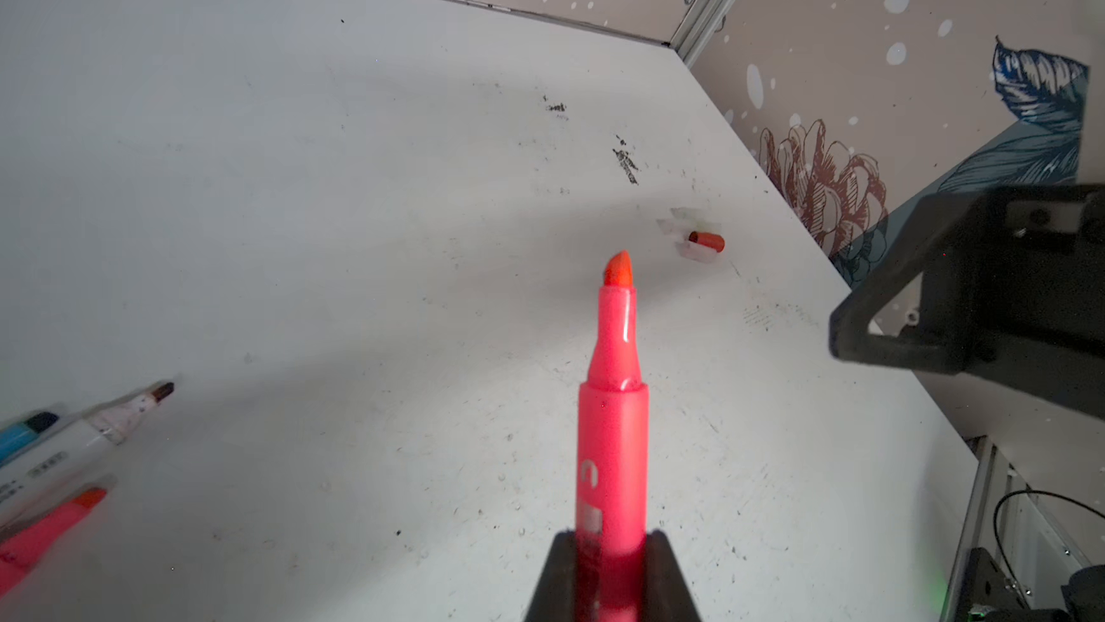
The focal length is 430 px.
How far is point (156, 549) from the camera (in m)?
0.17
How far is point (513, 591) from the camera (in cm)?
21.9
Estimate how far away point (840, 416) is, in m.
0.44
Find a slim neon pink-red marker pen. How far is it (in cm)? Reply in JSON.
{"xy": [612, 416], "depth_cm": 8.3}
